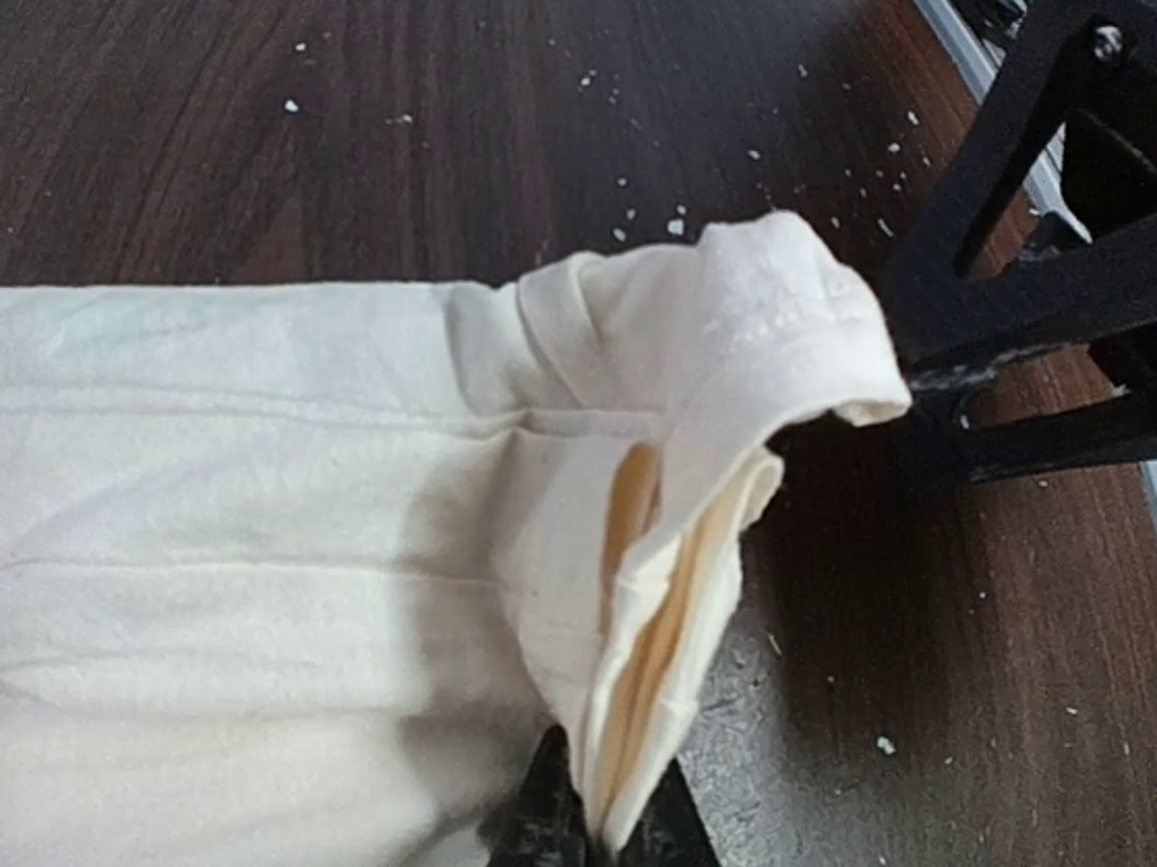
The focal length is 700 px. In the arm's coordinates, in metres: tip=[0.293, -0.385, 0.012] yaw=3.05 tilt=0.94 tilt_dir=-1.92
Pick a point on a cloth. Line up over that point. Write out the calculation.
Cloth: at (278, 559)
Spot straight below the gripper: (587, 758)
Error right in the picture ≈ -0.050 m
Error up in the picture ≈ 0.026 m
Picture right, in the arm's axes = (cos(yaw), sin(yaw)) = (cos(3.05), sin(3.05)) = (-0.996, 0.091)
Picture up, in the arm's axes = (-sin(yaw), cos(yaw)) = (-0.091, -0.996)
Move = error right × picture right + error up × picture up = -0.050 × (-0.996, 0.091) + 0.026 × (-0.091, -0.996) = (0.047, -0.030) m
Goal = tip + move = (0.293, -0.385) + (0.047, -0.030) = (0.340, -0.415) m
Distance to move = √(0.047² + (-0.030)²) = 0.056 m
Lined up before the move (within 0.02 m)? 0.056 ≥ 0.02, so no
